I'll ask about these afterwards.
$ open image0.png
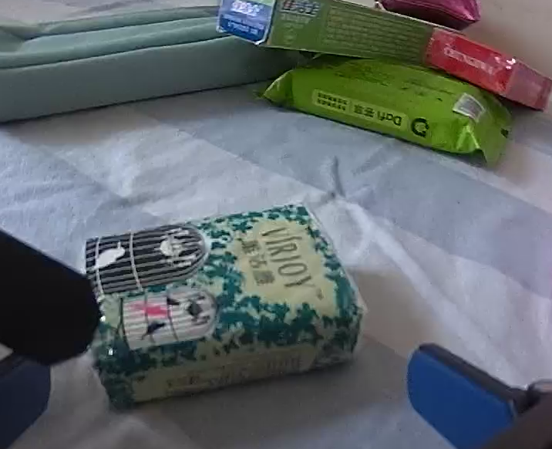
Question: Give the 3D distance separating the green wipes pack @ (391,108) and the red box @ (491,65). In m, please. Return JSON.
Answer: {"answer_m": 0.083}

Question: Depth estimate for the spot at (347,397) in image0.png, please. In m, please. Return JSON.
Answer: {"answer_m": 0.179}

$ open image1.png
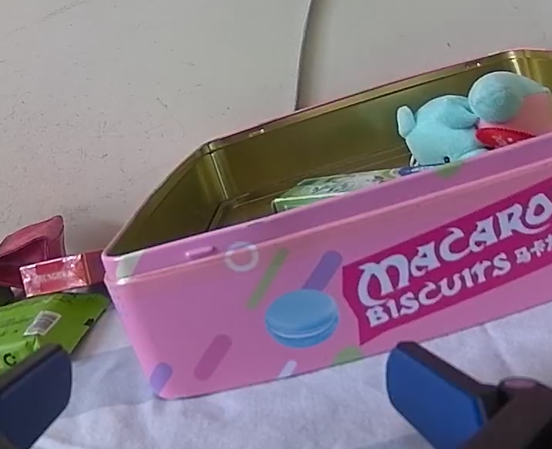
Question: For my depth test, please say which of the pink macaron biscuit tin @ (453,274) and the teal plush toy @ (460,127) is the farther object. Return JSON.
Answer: {"answer": "teal plush toy"}

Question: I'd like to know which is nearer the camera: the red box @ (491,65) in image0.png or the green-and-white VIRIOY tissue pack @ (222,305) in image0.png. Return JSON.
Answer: {"answer": "green-and-white VIRIOY tissue pack"}

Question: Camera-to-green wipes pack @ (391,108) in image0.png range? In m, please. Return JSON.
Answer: {"answer_m": 0.307}

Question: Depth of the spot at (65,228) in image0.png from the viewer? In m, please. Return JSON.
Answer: {"answer_m": 0.238}

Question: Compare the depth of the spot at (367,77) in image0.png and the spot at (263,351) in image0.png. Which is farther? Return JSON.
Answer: {"answer": "spot at (367,77) in image0.png"}

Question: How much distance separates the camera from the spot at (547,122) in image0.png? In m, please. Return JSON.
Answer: {"answer_m": 0.372}

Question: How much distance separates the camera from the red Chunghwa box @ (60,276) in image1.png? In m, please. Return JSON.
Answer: {"answer_m": 0.375}

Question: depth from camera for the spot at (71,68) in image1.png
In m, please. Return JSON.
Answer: {"answer_m": 0.517}

